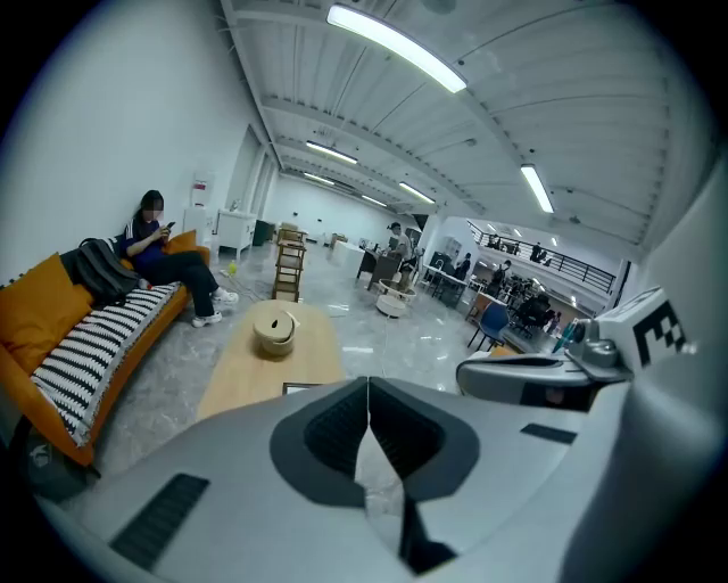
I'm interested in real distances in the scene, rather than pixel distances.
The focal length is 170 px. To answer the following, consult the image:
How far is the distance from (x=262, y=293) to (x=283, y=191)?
171.59 inches

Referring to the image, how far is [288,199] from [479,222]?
6.022 metres

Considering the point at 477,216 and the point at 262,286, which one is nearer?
the point at 262,286

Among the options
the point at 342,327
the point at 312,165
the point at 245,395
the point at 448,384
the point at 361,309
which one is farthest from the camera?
the point at 312,165

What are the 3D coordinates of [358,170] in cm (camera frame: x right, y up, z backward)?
(-14.1, 325.1, -401.1)

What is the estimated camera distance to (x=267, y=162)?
12.773 feet

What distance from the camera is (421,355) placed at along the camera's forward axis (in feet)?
5.870

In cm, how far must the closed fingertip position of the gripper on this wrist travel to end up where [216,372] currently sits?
64.3

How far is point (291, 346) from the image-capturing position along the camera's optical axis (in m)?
0.674

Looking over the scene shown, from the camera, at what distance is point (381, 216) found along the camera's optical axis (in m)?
5.200

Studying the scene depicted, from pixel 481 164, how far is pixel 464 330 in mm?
2995

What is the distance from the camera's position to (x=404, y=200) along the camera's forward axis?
5.043 meters

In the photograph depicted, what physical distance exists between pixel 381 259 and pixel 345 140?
268.8 cm

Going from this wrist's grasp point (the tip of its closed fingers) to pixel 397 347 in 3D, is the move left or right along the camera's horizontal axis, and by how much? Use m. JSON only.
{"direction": "right", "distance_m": 0.357}

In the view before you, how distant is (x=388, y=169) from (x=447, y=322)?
12.755ft

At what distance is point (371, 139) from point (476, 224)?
413.8 centimetres

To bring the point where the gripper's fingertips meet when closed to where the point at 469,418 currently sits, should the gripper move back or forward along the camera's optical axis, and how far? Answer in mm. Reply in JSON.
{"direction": "back", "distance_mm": 58}

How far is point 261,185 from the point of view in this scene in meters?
4.066

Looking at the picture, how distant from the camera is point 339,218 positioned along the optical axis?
16.721 ft

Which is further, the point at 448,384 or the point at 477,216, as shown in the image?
the point at 477,216

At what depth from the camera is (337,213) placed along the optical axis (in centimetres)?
504.9

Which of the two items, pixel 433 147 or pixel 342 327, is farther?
pixel 433 147

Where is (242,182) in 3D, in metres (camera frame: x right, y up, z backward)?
(-2.857, 2.579, -3.138)

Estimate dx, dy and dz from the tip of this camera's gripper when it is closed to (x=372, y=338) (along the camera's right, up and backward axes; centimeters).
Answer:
(8.3, -45.5, -171.2)

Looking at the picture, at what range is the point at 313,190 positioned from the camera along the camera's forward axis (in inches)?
187.97

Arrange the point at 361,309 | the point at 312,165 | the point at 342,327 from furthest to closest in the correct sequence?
the point at 312,165 > the point at 361,309 > the point at 342,327

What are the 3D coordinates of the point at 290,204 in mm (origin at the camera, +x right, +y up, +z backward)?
(-2296, 2741, -4780)
